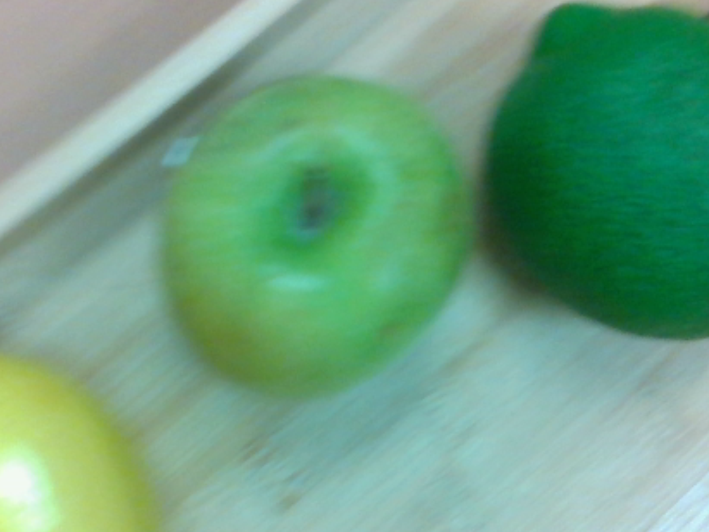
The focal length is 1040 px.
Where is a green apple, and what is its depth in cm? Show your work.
Position in the image: (319, 227)
Opposite edges: (209, 129), (415, 335)
Apparent size = sqrt((415 - 209)^2 + (335 - 129)^2) = 291 px
Physical size: about 6.7 cm
Distance from the camera = focal length * physical size / apparent size = 1040 * 6.7 / 291 = 23.9 cm
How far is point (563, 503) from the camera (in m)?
0.289
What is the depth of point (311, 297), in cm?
22.9
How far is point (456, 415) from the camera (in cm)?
28.9
